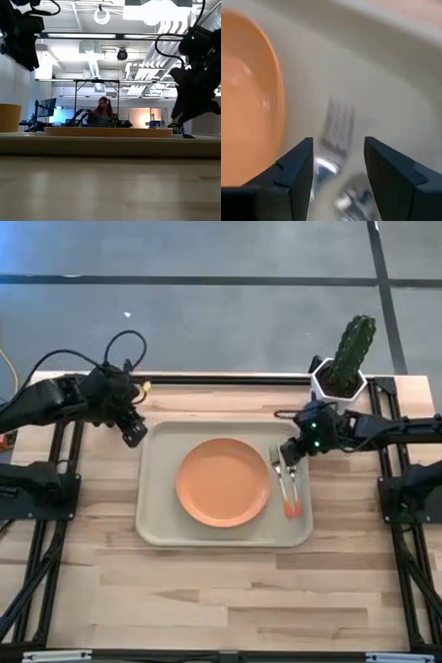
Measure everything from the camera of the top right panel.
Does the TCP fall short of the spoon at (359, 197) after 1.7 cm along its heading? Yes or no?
yes
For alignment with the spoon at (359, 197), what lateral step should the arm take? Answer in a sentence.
The sideways correction needed to align the end effector with the spoon at (359, 197) is 1.9 cm to the right.
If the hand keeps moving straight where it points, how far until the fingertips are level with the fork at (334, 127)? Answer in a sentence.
The approach depth from the fingertips to the fork at (334, 127) is about 6.5 cm.
